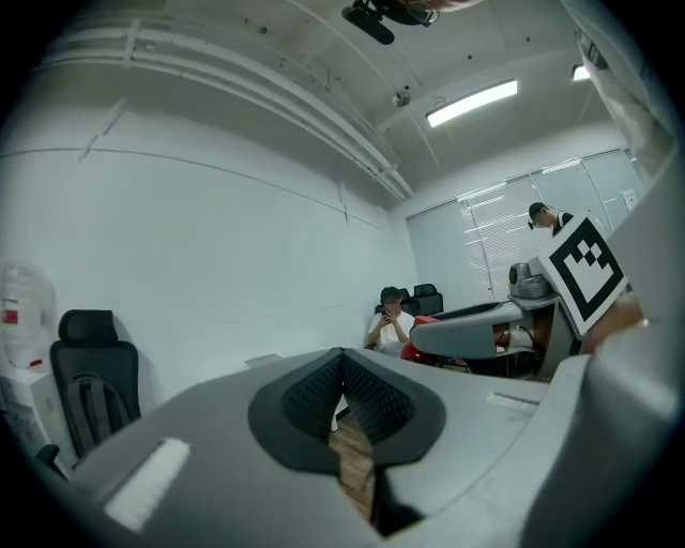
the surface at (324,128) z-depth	1.30 m
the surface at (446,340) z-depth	0.11 m
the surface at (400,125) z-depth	2.14 m
